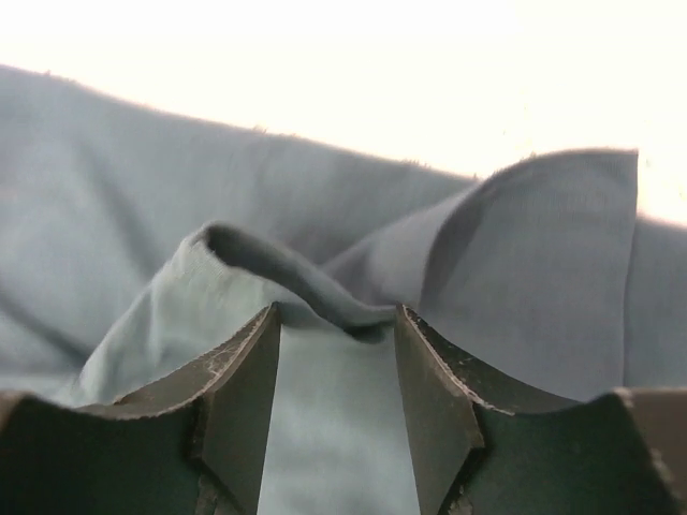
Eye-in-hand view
As far as I can tell, the surface at (174, 133) is 0.21 m from the camera.
As far as I can tell, the surface at (558, 356) is 0.15 m from the camera.
As far as I can tell, the surface at (99, 443) is 0.04 m from the camera.
As far as I can tell, the surface at (333, 442) is 0.17 m from the camera.
As far as I can tell, the surface at (614, 83) is 0.14 m from the camera.
